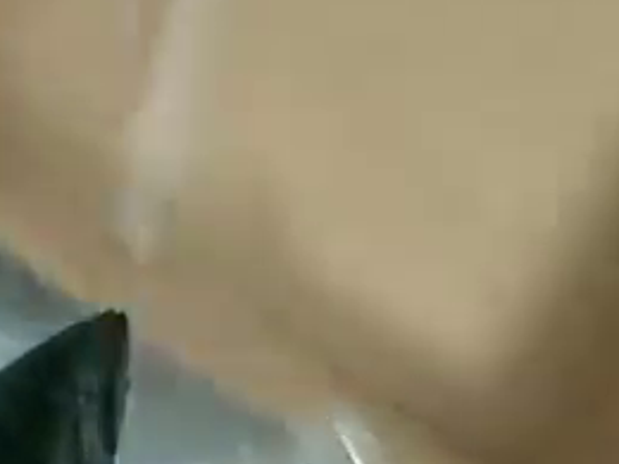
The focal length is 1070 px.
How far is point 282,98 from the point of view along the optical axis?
0.213 meters

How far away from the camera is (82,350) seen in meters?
0.117

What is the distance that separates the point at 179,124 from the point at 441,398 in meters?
0.077

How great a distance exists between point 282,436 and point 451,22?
0.298ft

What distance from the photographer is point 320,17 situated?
21.2cm

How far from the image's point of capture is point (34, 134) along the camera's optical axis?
20.9 centimetres

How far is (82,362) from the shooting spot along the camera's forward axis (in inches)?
4.54

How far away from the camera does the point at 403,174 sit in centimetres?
21.7

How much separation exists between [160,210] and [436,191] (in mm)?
56

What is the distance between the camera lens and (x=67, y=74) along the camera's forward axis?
0.209 m

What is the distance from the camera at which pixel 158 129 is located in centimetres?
21.2

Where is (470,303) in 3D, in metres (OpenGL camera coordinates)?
(0.032, -0.014, -0.222)

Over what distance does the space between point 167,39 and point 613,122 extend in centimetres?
9.1

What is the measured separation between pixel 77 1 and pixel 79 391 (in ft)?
0.379

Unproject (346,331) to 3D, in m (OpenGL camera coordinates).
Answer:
(0.007, -0.020, -0.220)

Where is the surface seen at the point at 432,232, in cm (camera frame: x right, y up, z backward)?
(2.5, 0.0, -21.9)

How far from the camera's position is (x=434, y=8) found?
8.40 inches

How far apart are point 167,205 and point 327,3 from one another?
52 millimetres
